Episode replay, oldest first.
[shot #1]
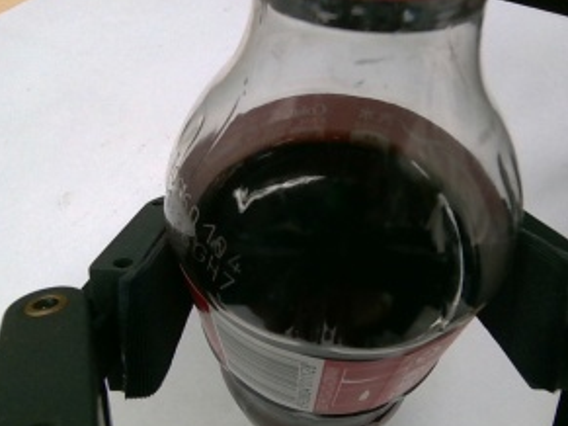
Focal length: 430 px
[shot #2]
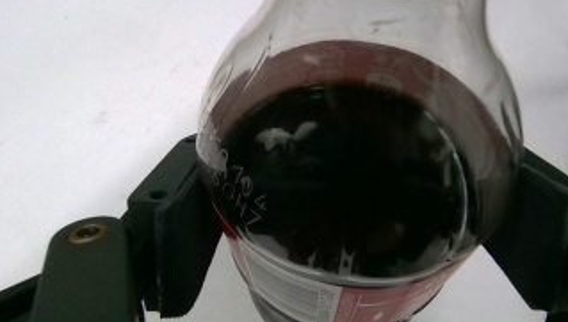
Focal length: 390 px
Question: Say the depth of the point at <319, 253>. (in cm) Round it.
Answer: 7 cm

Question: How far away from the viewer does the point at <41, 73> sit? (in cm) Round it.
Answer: 29 cm

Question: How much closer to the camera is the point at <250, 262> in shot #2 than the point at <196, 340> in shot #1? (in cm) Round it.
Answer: 12 cm

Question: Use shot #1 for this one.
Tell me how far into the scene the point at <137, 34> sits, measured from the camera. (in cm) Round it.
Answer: 36 cm

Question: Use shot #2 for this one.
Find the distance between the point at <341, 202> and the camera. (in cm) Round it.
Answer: 7 cm

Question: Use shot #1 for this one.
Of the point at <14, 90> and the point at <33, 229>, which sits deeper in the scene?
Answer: the point at <14, 90>

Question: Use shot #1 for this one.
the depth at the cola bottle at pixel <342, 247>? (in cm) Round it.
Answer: 7 cm

